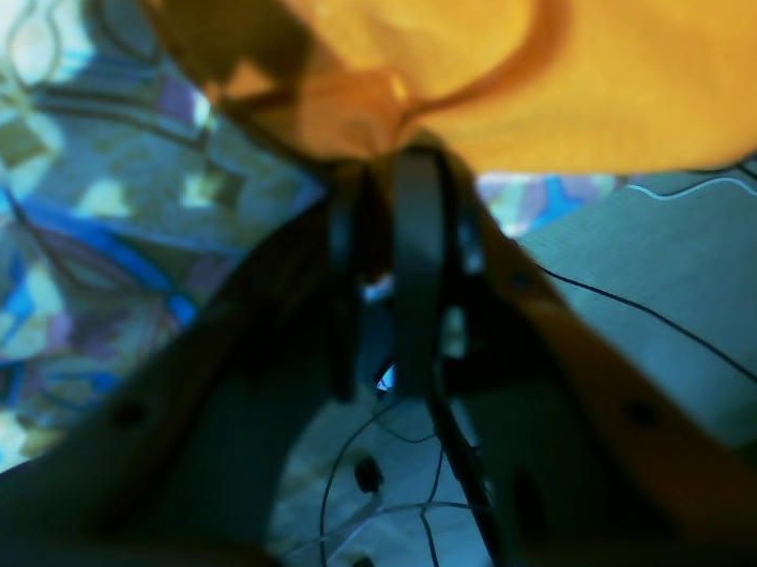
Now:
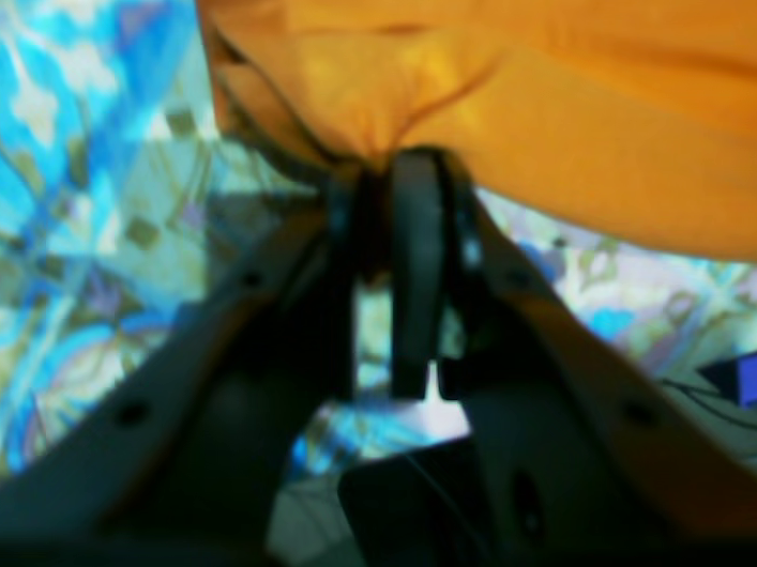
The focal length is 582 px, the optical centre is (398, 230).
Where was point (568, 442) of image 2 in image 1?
on the gripper
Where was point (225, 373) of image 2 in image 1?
on the gripper
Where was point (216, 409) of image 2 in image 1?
on the gripper
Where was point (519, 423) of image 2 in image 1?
on the gripper
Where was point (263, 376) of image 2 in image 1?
on the gripper
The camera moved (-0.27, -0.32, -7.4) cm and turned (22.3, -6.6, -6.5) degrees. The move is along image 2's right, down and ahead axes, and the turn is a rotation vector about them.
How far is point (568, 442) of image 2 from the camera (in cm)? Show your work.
Same point in image 1: it moves with the camera, so can't triangulate
Estimated depth ~ 6.7 cm
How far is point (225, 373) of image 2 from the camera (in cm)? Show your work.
Same point in image 1: it moves with the camera, so can't triangulate
Estimated depth ~ 7.2 cm
